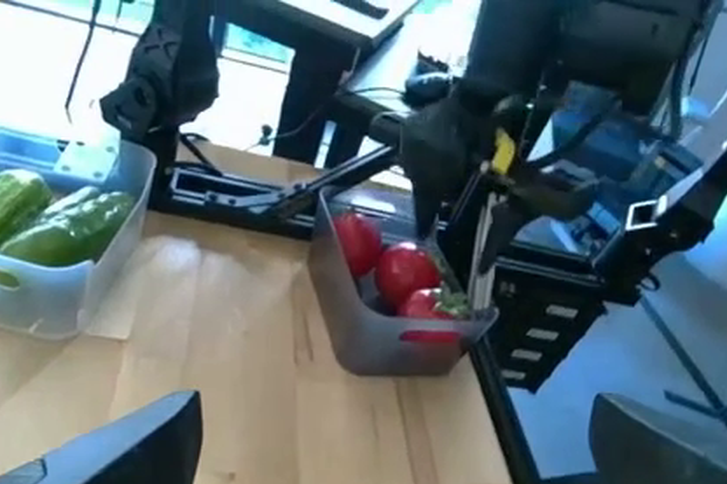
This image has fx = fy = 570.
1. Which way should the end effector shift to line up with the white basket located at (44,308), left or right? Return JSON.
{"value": "left"}
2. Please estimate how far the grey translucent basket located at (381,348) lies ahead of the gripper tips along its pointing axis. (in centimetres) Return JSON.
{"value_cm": 36.0}
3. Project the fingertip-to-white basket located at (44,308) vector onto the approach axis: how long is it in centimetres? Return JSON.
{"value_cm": 29.6}
